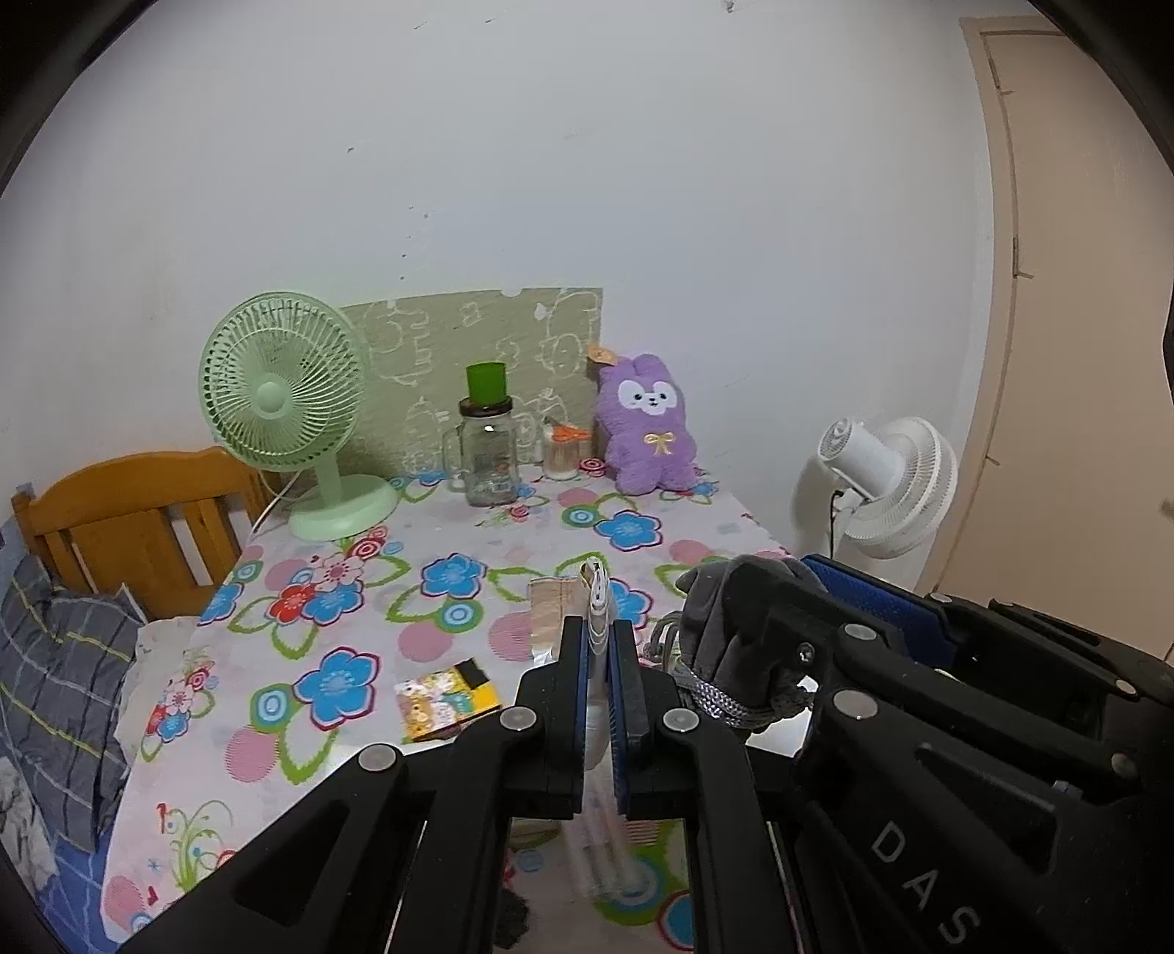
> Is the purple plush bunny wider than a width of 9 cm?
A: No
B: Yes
B
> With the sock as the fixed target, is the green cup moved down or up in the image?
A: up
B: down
B
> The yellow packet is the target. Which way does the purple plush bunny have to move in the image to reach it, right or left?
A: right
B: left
B
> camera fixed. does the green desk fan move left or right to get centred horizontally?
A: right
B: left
A
